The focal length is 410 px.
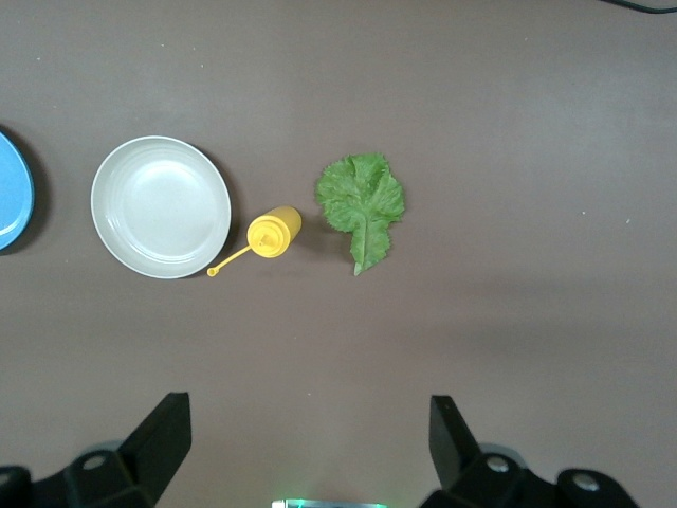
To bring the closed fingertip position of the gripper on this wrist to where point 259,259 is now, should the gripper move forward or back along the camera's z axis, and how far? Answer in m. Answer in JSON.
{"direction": "forward", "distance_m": 0.437}

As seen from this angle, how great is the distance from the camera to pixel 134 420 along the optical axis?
66.2 cm

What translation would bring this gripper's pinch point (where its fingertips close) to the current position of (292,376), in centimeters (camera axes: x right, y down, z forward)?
(-6.5, 12.7, 47.3)

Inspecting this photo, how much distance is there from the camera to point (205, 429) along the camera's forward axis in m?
0.661

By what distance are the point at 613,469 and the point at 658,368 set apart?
18.1 centimetres

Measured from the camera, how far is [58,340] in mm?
637

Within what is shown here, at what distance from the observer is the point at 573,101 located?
0.542 metres

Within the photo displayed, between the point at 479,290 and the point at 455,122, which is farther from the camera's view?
the point at 479,290

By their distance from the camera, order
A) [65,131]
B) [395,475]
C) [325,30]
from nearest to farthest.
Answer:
1. [325,30]
2. [65,131]
3. [395,475]

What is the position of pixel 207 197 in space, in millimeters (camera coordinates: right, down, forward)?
(-188, -83, 577)

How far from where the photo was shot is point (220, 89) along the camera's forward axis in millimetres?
553

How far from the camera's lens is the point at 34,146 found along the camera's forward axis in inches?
22.75

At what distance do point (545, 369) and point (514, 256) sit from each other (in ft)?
0.612

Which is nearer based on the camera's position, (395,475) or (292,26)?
(292,26)

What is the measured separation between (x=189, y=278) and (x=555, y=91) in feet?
1.887

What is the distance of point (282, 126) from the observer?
561 millimetres

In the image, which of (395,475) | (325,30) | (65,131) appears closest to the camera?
(325,30)

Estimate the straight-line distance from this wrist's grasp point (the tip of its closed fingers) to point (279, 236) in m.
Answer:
0.291

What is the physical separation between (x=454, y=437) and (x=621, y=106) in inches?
23.59

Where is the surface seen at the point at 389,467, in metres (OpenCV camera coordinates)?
(0.079, 0.345, 0.664)

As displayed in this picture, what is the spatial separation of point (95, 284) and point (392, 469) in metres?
0.552

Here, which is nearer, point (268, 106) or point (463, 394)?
point (268, 106)

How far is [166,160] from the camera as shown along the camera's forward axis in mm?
567

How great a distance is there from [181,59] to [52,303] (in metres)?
0.415

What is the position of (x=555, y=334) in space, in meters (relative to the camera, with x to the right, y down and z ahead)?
(0.321, 0.118, 0.608)

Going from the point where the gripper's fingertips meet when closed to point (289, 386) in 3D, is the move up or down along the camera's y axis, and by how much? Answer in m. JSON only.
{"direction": "down", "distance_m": 0.145}

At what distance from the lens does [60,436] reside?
67.2cm
